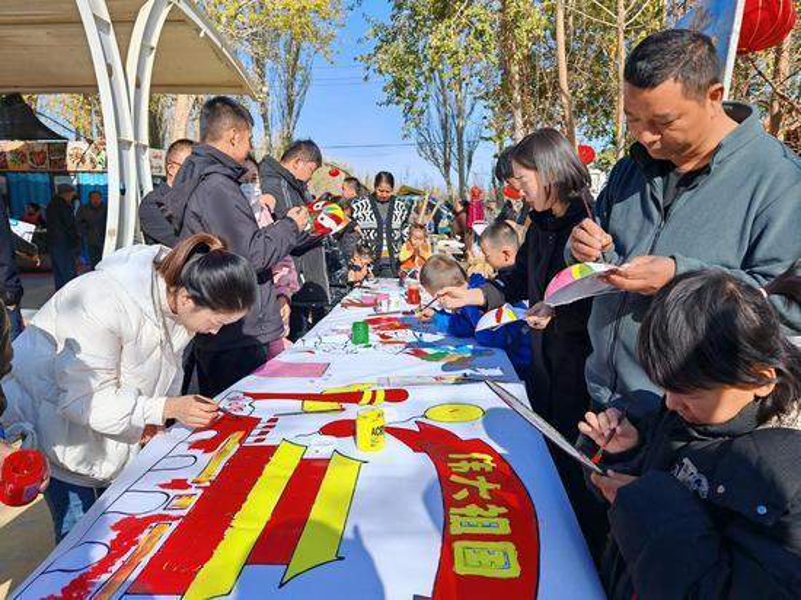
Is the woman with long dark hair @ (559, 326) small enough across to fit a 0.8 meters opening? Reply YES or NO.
YES
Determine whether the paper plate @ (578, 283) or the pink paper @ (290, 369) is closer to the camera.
The paper plate
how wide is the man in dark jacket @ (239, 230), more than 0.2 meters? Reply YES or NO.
YES
